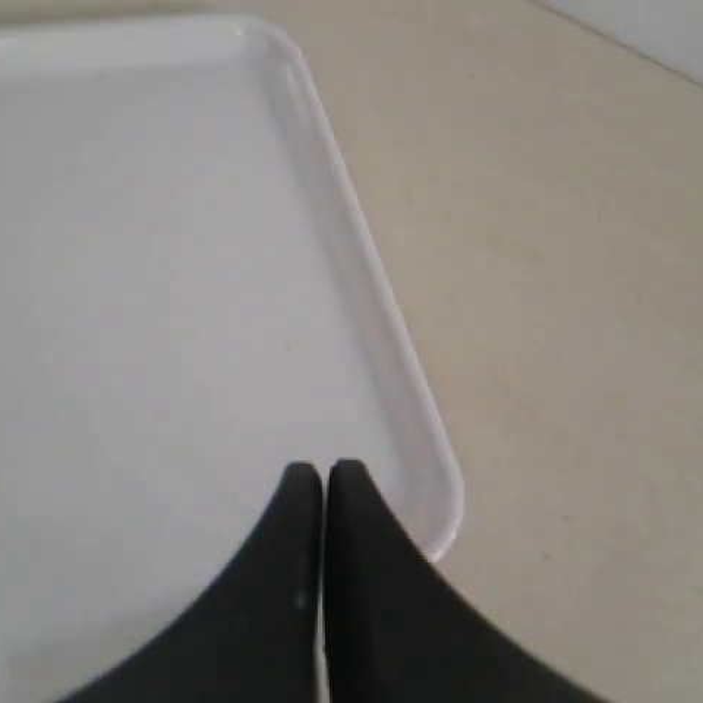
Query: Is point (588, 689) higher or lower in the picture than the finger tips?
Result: lower
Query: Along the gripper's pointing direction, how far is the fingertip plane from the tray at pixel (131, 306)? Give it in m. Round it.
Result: 0.17 m
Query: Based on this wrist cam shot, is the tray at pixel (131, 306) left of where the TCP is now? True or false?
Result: true
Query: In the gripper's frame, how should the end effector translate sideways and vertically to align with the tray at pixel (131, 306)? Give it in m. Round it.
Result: left 0.08 m and down 0.02 m
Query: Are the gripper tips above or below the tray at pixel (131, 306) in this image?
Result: below
